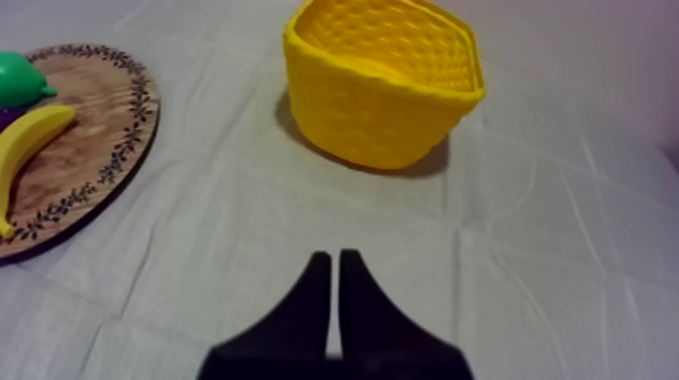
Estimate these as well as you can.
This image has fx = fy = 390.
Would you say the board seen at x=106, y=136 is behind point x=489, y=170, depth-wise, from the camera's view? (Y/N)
N

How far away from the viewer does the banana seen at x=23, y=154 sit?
Approx. 26.2cm

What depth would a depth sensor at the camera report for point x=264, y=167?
Approx. 34.4cm

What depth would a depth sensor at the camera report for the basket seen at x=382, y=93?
Approx. 29.0cm

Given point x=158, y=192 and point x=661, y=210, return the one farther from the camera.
Point x=661, y=210

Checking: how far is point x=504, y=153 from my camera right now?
Approx. 45.3cm

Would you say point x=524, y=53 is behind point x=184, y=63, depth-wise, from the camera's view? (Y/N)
Y

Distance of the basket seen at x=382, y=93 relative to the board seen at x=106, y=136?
Approx. 25.3cm

